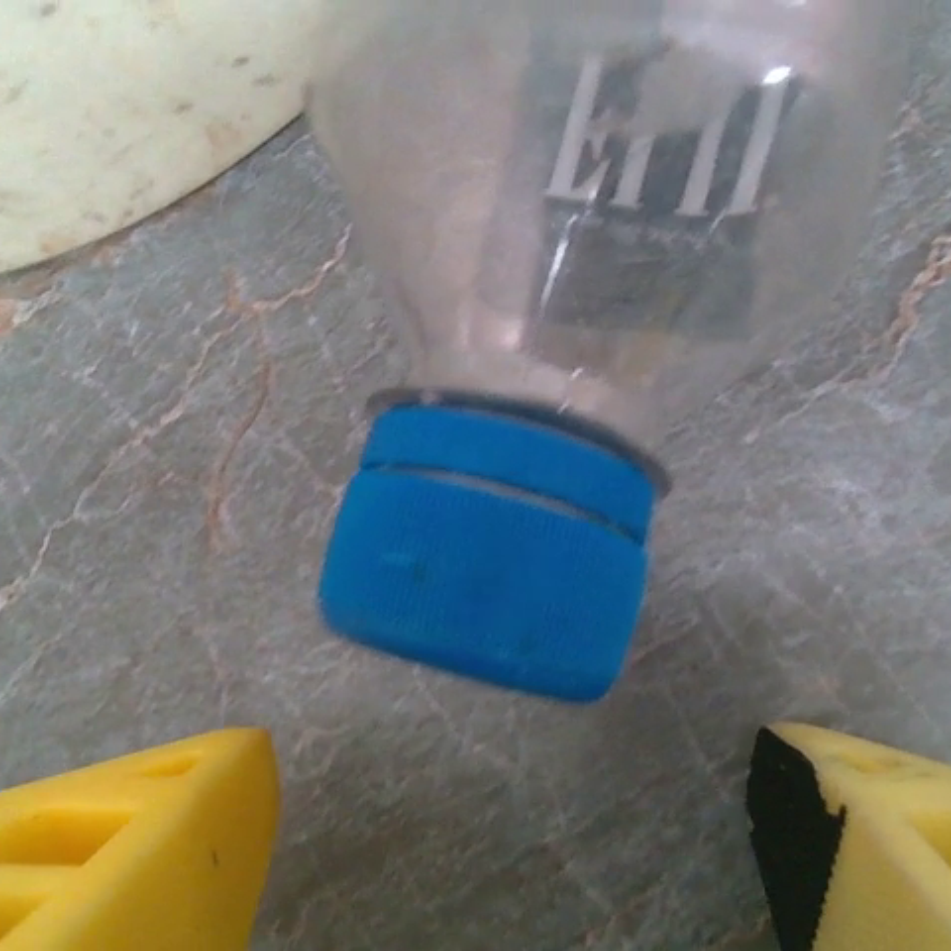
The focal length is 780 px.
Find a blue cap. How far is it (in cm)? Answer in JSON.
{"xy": [484, 559], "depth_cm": 6.4}
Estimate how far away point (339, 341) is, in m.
0.118
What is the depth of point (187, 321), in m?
0.125
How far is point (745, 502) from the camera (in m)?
0.101
